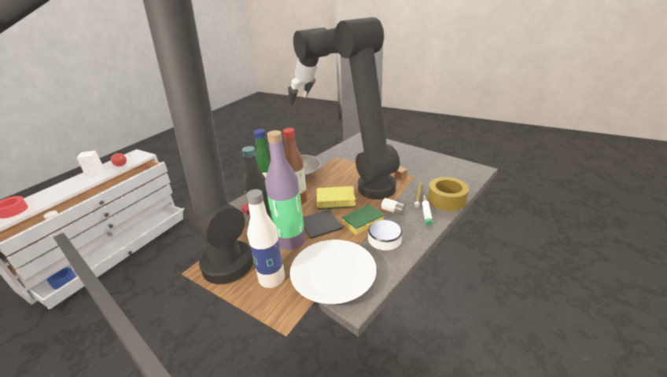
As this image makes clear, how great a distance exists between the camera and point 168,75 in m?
0.547

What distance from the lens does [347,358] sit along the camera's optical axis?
132.3 centimetres

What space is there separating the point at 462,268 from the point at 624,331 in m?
0.653

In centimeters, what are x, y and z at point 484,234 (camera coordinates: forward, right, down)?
(190.7, 87.1, 26.5)

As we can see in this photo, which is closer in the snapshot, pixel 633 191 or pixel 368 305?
pixel 368 305

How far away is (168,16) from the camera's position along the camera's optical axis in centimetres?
50.4

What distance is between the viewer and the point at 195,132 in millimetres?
595

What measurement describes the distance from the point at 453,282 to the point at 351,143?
2.828ft

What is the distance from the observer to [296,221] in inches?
31.71

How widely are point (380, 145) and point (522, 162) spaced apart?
2116 mm

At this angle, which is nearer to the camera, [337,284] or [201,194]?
[201,194]

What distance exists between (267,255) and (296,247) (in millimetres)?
159

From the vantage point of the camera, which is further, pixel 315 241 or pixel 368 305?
pixel 315 241

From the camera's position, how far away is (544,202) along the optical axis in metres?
2.141

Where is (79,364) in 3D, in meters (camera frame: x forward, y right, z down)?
(1.359, -1.043, 0.721)

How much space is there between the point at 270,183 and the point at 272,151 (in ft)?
0.246

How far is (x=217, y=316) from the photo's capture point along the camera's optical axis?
152.4 centimetres

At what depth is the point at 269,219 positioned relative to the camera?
0.675m

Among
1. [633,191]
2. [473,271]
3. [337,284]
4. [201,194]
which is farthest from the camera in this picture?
[633,191]

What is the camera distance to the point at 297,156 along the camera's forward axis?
3.068 feet

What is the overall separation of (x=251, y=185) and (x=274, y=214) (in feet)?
0.356

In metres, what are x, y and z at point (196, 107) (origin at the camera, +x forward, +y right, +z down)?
(0.578, -0.239, -0.141)

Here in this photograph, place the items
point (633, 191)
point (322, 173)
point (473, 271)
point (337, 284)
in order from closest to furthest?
point (337, 284)
point (322, 173)
point (473, 271)
point (633, 191)
